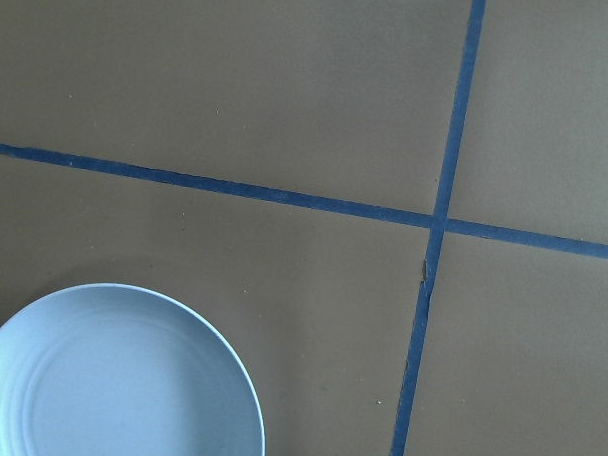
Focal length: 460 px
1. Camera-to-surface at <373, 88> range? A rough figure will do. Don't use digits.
Thirty-five centimetres
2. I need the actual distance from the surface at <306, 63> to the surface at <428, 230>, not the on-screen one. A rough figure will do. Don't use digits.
Sixteen centimetres
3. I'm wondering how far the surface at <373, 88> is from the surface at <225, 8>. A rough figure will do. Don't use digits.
Thirteen centimetres
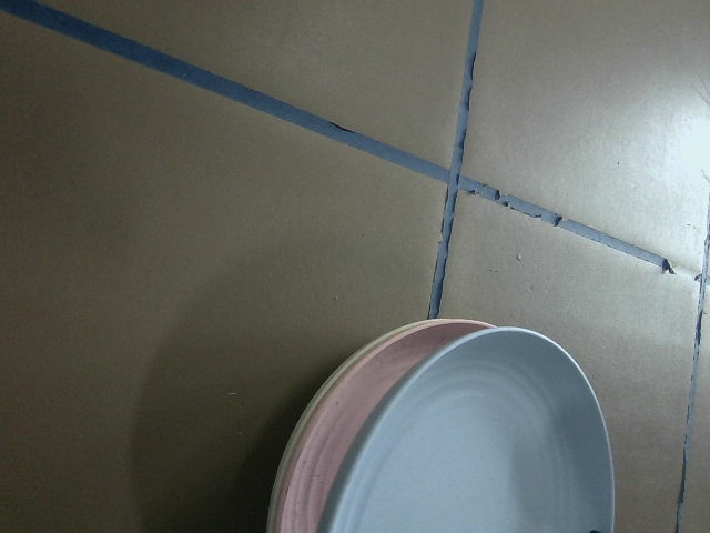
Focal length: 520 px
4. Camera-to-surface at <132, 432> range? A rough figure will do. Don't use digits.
Twenty-six centimetres
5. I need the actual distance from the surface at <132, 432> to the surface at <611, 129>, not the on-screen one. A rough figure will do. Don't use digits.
Forty-six centimetres
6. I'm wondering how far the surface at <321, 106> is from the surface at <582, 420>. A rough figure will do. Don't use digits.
Twenty-seven centimetres
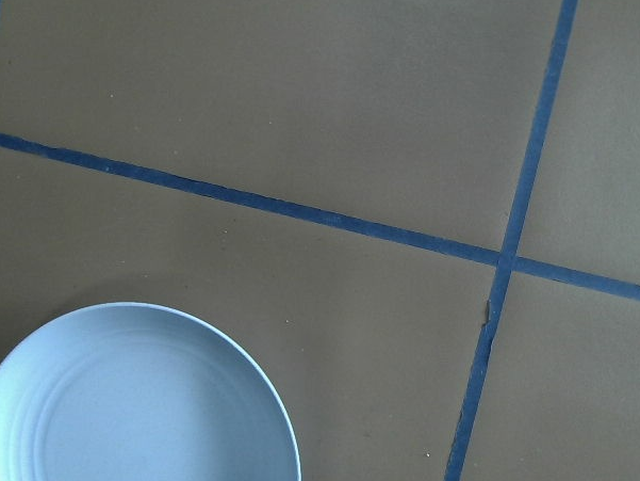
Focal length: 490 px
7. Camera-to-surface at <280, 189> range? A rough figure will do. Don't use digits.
Thirty-five centimetres
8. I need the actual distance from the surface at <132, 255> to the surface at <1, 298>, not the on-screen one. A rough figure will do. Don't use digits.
Ten centimetres
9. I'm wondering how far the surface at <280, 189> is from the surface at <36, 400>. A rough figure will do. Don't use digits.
Twenty-three centimetres
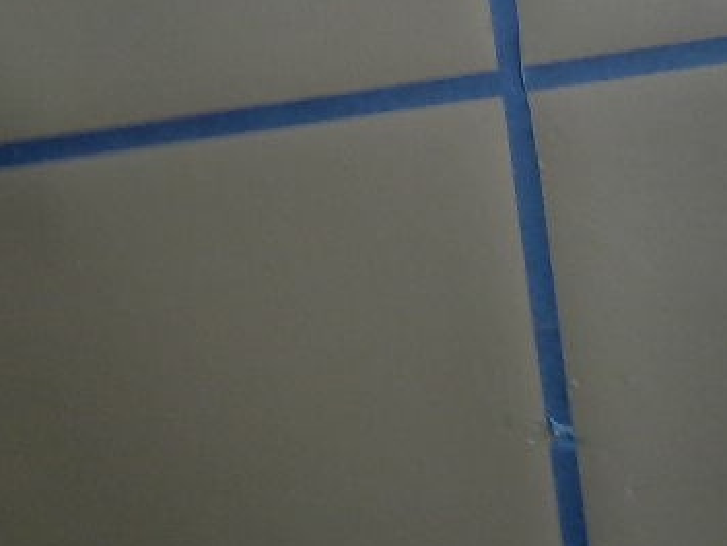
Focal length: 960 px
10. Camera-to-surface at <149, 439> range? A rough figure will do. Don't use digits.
Thirty-eight centimetres
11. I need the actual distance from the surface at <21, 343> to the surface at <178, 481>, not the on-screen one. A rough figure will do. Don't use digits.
Eight centimetres
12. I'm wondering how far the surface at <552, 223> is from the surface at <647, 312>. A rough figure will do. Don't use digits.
Five centimetres
